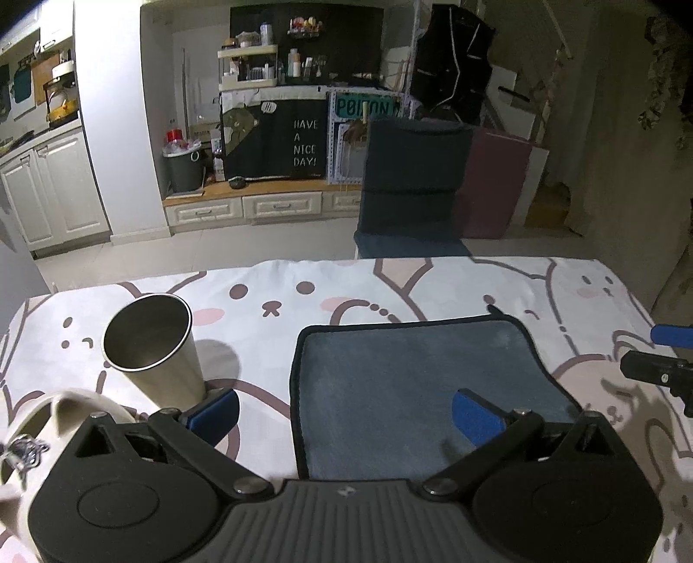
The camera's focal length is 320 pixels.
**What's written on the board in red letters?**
The letters are white: "HAVE A NICE DAY!"

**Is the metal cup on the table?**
Yes, it is.

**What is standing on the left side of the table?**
It is a shiny metal cup.

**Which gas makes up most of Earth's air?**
Nitrogen

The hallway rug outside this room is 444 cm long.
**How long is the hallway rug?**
The hallway rug is 444 cm long.

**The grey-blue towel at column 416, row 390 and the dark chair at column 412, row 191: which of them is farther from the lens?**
the dark chair

